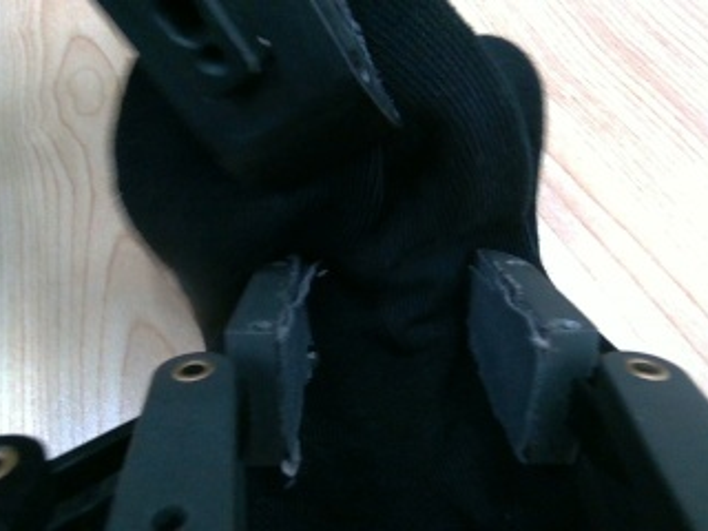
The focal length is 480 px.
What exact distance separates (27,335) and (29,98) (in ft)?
0.301

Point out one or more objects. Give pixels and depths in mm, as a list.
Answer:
- black knit cloth (414, 167): 84 mm

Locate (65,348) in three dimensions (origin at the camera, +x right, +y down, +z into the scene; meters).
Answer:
(-0.073, 0.021, 0.121)

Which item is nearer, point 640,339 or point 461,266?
point 461,266

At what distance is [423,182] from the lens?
86mm

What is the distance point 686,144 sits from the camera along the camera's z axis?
133 millimetres

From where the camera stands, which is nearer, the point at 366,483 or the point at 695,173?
the point at 366,483

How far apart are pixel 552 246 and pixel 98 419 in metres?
0.118

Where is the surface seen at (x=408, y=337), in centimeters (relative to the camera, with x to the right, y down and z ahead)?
(1.0, 1.4, 9.2)

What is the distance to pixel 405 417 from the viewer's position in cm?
9.0

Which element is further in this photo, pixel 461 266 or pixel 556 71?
pixel 556 71

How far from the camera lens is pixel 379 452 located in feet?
0.292

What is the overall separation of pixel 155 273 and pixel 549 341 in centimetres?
10.2

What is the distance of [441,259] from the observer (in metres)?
0.088

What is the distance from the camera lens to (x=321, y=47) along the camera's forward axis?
5.2 cm

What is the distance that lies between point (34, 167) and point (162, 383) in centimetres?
12.5

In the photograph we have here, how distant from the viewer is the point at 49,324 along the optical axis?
4.88 inches

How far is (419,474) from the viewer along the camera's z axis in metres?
0.089
